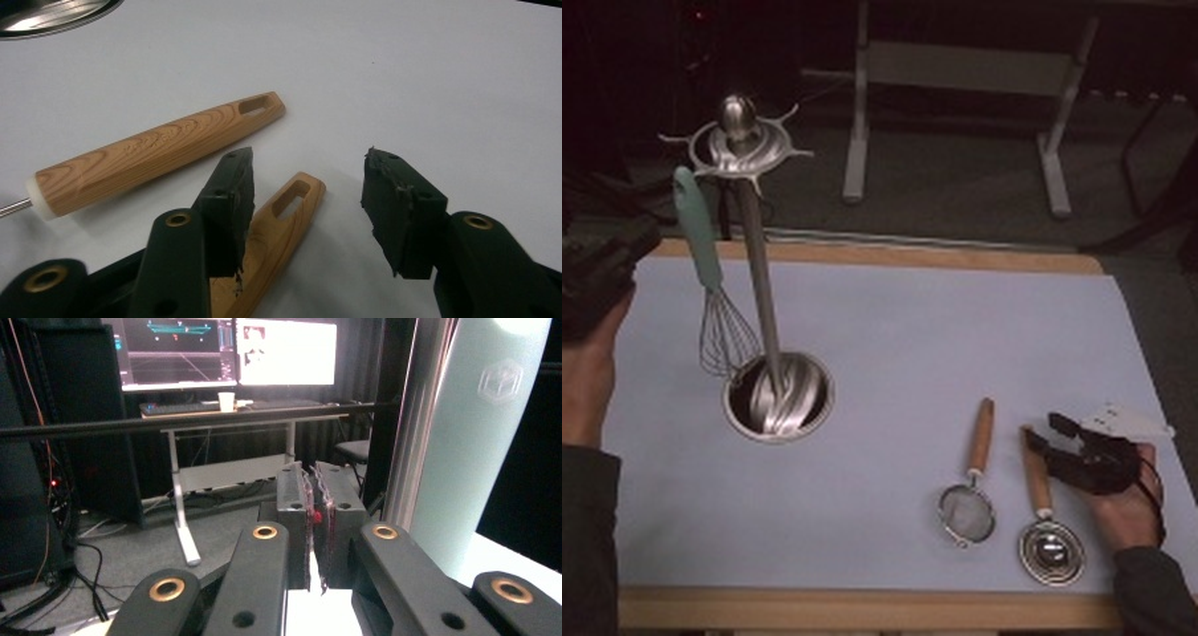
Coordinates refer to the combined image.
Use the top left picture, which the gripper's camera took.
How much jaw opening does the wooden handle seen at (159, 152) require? It's about 2.1 cm across.
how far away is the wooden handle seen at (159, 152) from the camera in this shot I'd say 13.0 cm.
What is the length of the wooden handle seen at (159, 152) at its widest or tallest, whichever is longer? I make the wooden handle seen at (159, 152) about 12.3 cm.
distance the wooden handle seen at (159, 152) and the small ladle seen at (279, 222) I'd say 6.3 cm.
